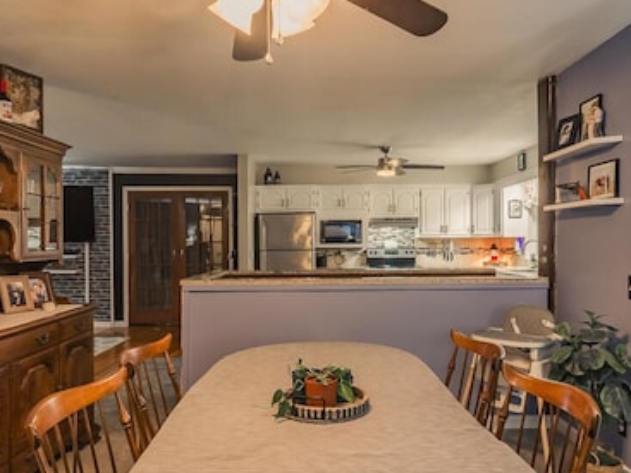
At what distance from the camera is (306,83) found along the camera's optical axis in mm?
3532

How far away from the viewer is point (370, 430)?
1291mm

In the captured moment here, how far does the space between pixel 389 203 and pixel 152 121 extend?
3419 mm

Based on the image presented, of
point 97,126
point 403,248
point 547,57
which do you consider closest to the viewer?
point 547,57

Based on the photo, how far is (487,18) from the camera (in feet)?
8.14

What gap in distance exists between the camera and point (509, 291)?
3.31 m

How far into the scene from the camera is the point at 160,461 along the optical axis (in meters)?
1.13

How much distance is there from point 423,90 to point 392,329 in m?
1.73

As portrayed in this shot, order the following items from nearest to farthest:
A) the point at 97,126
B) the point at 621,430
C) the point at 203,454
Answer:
1. the point at 203,454
2. the point at 621,430
3. the point at 97,126

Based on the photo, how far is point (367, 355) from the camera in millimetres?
2087

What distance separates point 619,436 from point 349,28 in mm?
2595

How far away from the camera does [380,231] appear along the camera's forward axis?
22.8 feet

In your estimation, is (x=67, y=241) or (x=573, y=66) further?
(x=67, y=241)

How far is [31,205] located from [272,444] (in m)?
2.55

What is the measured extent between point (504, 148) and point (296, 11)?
4.91 meters

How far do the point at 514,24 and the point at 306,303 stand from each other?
78.7 inches

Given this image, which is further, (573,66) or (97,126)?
(97,126)

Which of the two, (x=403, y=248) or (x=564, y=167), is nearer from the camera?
(x=564, y=167)

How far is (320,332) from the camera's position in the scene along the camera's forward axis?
3.31 metres

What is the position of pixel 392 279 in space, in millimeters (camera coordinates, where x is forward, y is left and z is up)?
(3334, -522, -290)

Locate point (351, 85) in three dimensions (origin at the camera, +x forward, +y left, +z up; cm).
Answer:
(356, -26, 105)

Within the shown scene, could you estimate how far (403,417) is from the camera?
4.52 ft

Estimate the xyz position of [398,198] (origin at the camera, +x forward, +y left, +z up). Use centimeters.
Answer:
(692, -115, 51)
